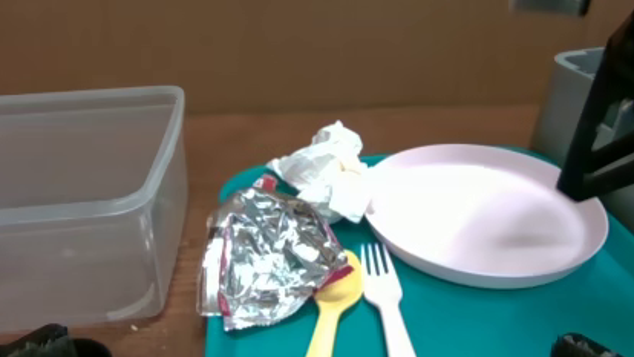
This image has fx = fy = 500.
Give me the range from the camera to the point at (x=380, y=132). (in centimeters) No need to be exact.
approximately 56 centimetres

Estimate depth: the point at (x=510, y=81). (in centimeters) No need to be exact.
approximately 61 centimetres

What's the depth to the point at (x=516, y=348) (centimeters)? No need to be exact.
approximately 29 centimetres

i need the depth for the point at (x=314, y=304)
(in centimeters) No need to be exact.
approximately 33 centimetres

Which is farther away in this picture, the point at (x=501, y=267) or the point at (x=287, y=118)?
the point at (x=287, y=118)

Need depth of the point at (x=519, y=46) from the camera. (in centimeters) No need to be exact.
approximately 59 centimetres

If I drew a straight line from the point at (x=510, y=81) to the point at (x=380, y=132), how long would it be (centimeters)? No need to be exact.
approximately 19 centimetres

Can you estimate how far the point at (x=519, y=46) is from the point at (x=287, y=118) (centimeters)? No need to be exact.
approximately 29 centimetres

